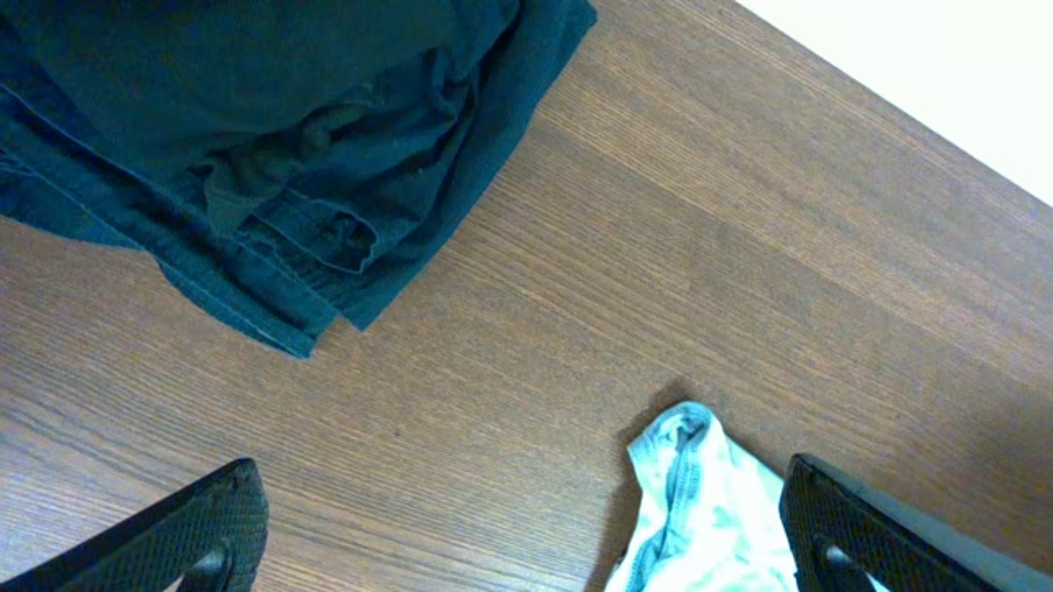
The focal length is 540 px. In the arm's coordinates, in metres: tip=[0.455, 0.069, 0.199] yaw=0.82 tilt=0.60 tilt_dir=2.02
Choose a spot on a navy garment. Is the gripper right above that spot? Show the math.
Navy garment: at (282, 150)
Where the gripper would land: (434, 393)
Gap right in the picture ≈ -0.077 m
Gap up in the picture ≈ 0.117 m
Picture right, in the arm's axes = (cos(yaw), sin(yaw)) = (cos(0.82), sin(0.82)) = (0.682, 0.731)
Picture up, in the arm's axes = (-sin(yaw), cos(yaw)) = (-0.731, 0.682)
Move = gap right × picture right + gap up × picture up = -0.077 × (0.682, 0.731) + 0.117 × (-0.731, 0.682) = (-0.138, 0.024) m
New position = tip + move = (0.455, 0.069) + (-0.138, 0.024) = (0.317, 0.093) m
Length of the move = √((-0.138)² + 0.024²) = 0.140 m
Lined up (within 0.02 m)? 0.140 ≥ 0.02, so no
